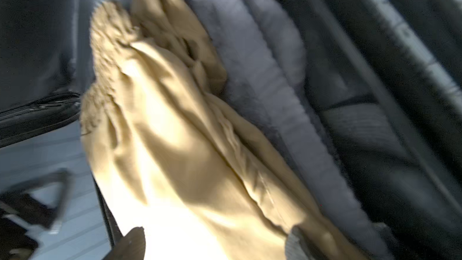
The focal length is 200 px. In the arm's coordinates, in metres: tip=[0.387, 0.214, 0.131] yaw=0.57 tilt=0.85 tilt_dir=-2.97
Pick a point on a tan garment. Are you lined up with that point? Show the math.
Tan garment: pixel (193, 177)
Where the gripper would land if lowered vertically: (218, 235)
Gap right in the picture ≈ -0.014 m
Gap up in the picture ≈ 0.024 m
Picture right, in the arm's axes = (cos(yaw), sin(yaw)) = (cos(0.57), sin(0.57)) = (0.842, 0.540)
Picture up, in the arm's axes = (-sin(yaw), cos(yaw)) = (-0.540, 0.842)
Move = gap right × picture right + gap up × picture up = -0.014 × (0.842, 0.540) + 0.024 × (-0.540, 0.842) = (-0.025, 0.013) m
New position = tip + move = (0.387, 0.214) + (-0.025, 0.013) = (0.362, 0.227) m
Distance to move = √((-0.025)² + 0.013²) = 0.028 m
Lined up (within 0.02 m)? 0.028 ≥ 0.02, so no
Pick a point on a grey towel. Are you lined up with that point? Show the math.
Grey towel: pixel (260, 94)
Where the gripper would land if lowered vertically: (218, 235)
Gap right in the picture ≈ -0.003 m
Gap up in the picture ≈ 0.062 m
Picture right, in the arm's axes = (cos(yaw), sin(yaw)) = (cos(0.57), sin(0.57)) = (0.842, 0.540)
Picture up, in the arm's axes = (-sin(yaw), cos(yaw)) = (-0.540, 0.842)
Move = gap right × picture right + gap up × picture up = -0.003 × (0.842, 0.540) + 0.062 × (-0.540, 0.842) = (-0.036, 0.051) m
New position = tip + move = (0.387, 0.214) + (-0.036, 0.051) = (0.351, 0.265) m
Distance to move = √((-0.036)² + 0.051²) = 0.062 m
Lined up (within 0.02 m)? 0.062 ≥ 0.02, so no
